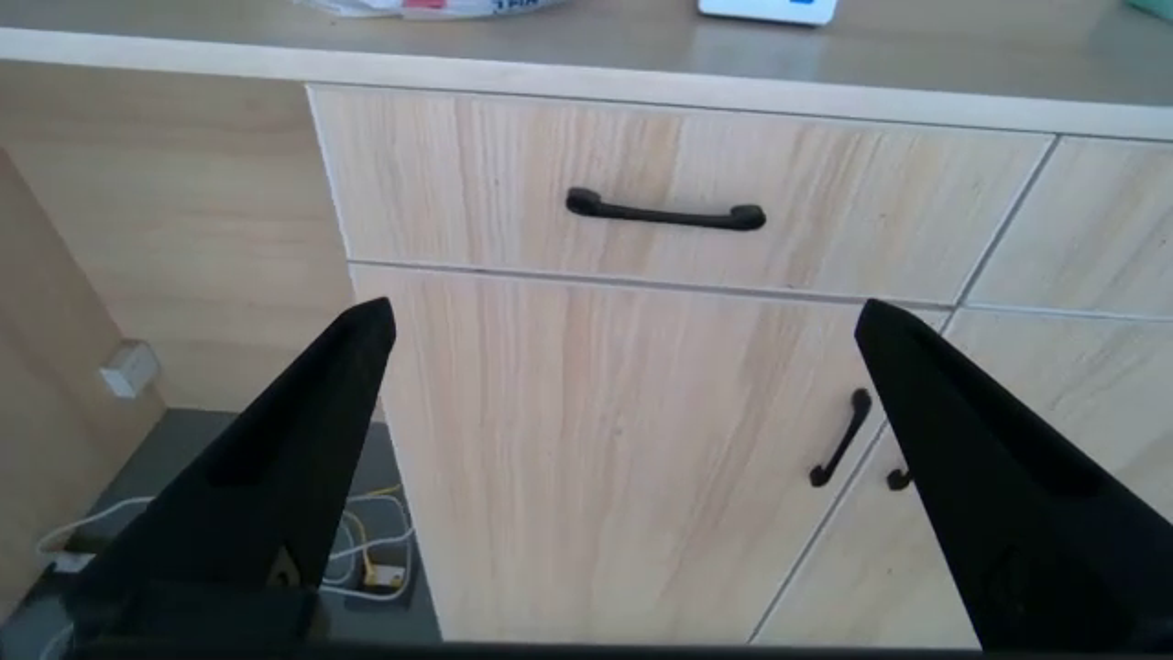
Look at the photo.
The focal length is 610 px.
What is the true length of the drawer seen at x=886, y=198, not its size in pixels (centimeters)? 43.6
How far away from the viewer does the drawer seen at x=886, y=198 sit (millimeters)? 386
